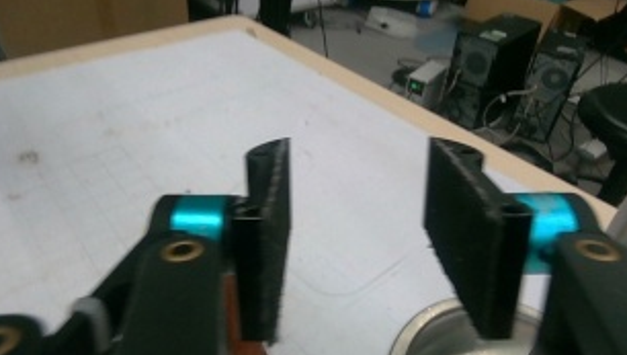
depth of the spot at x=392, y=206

The depth is 37.8 centimetres.

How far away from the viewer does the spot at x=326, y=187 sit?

39.2 centimetres.

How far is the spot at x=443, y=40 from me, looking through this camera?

I'd estimate 249.3 centimetres.

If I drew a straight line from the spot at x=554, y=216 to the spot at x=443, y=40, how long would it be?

Close to 263.5 centimetres.

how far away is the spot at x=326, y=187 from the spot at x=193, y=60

30.3 centimetres or so.

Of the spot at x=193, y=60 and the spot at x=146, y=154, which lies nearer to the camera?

The nearer one is the spot at x=146, y=154.

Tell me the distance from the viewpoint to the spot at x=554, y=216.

I'd say 7.7 centimetres.

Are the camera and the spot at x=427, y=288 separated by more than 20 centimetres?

Yes.

